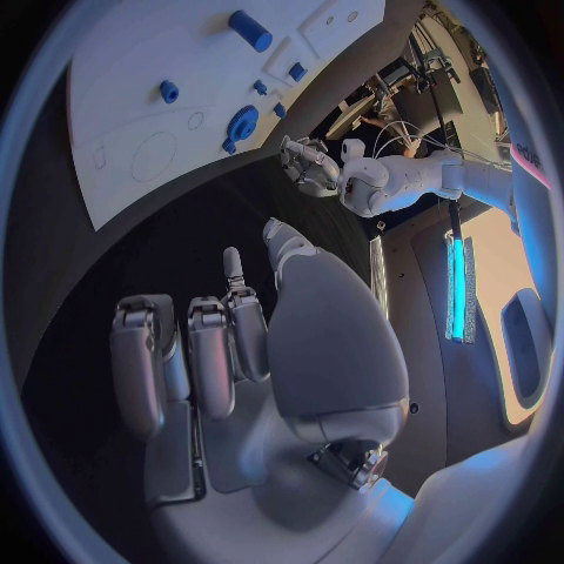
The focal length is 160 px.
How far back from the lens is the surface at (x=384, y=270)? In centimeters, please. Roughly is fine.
Roughly 195 cm.
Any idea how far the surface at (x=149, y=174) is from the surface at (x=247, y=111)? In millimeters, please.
Roughly 167 mm.
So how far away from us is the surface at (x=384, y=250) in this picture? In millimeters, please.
Roughly 2166 mm.
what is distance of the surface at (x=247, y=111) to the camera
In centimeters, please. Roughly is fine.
Roughly 20 cm.
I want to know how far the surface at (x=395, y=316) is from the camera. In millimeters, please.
Roughly 1466 mm.
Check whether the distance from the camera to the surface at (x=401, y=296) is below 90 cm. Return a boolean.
False
